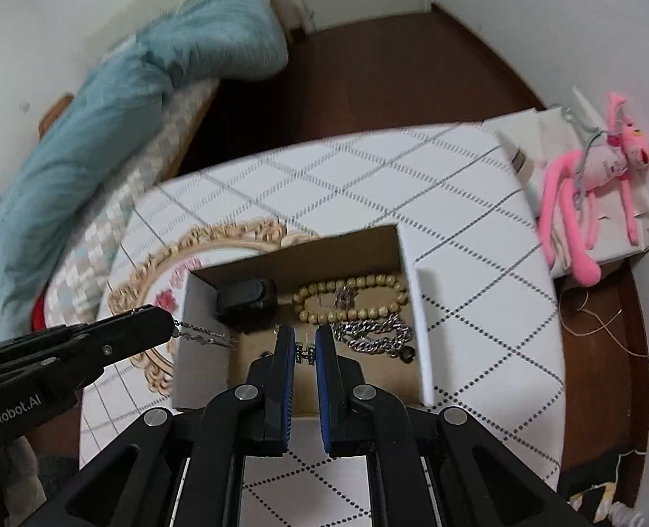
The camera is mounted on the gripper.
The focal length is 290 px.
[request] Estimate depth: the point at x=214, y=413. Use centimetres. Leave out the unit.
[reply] 6.5
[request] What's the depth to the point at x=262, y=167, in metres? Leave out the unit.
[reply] 0.368
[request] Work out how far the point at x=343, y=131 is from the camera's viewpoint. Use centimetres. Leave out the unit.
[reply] 101.4
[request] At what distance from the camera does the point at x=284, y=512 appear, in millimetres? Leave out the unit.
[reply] 183
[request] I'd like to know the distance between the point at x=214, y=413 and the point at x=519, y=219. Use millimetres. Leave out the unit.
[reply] 287
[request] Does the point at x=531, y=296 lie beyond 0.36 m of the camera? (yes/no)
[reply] no
